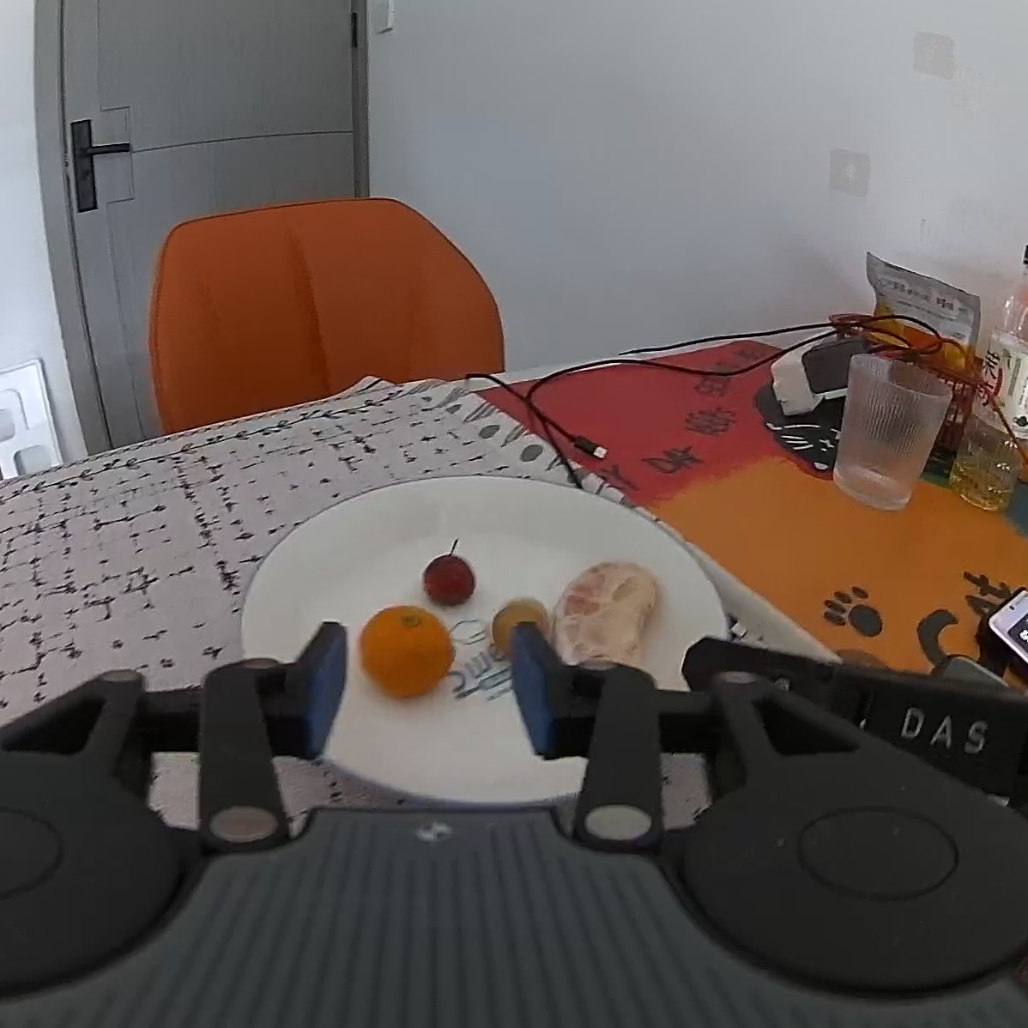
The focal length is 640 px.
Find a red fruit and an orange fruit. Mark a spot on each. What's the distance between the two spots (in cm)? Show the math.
Red fruit: at (450, 580), depth ≈ 29.9 cm
Orange fruit: at (407, 646), depth ≈ 24.4 cm
Offset in the image plane ≈ 2.6 cm
Depth offset = 29.9 − 24.4 = 5.5 cm
Distance = √(offset in the image plane² + depth offset²) = √(2.6² + 5.5²) = 6.1 cm
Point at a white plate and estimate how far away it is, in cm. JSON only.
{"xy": [455, 743], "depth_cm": 23.4}
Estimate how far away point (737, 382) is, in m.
0.61
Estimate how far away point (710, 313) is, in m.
0.85
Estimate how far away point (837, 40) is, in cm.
51.4
